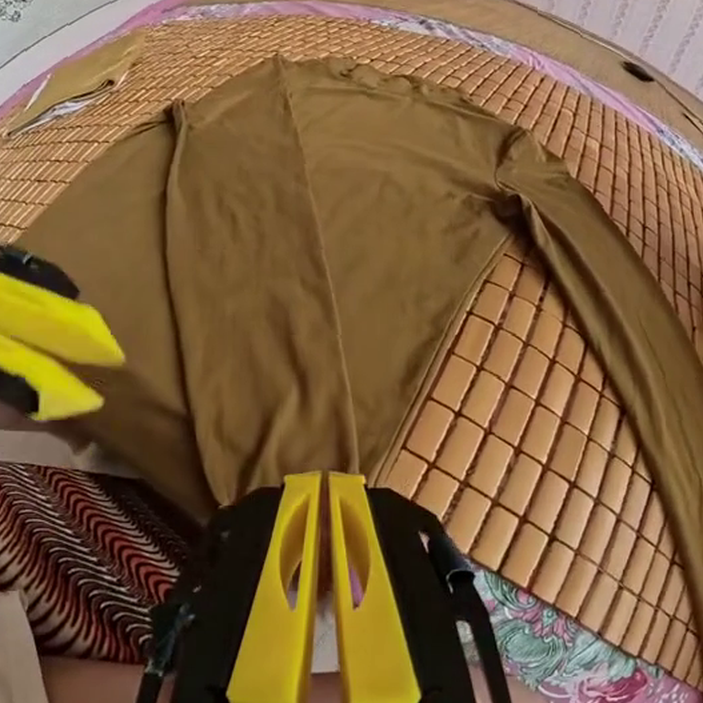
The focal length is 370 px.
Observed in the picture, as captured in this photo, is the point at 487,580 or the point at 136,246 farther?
the point at 136,246

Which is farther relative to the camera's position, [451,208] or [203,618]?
[451,208]

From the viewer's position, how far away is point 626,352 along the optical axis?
0.281 m

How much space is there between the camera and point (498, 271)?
0.305m

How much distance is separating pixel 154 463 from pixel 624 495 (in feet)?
1.121

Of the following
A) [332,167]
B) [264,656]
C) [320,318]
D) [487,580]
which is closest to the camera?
[264,656]

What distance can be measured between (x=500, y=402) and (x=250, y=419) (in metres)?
0.168

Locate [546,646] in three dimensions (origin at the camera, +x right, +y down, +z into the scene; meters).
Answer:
(0.136, 0.179, 0.173)

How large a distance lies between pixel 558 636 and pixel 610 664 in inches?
2.28

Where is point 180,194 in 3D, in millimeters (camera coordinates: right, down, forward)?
(-153, -157, 329)

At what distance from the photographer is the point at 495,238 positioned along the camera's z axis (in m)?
0.323

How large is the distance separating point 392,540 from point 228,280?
243mm

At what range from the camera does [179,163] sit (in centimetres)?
35.6

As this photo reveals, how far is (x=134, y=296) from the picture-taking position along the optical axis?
27.1cm

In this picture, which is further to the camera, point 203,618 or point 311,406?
point 311,406

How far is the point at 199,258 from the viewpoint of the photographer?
11.40 inches

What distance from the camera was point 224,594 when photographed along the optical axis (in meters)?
0.063

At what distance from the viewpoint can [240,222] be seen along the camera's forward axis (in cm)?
31.0

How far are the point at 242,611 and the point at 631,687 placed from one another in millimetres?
313

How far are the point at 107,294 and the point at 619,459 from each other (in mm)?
418

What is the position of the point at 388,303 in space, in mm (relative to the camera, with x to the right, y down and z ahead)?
(27, -35, 276)

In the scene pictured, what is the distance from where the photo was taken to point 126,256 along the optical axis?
0.292m

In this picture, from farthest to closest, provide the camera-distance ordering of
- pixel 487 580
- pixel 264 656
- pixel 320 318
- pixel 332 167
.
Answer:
pixel 332 167, pixel 320 318, pixel 487 580, pixel 264 656
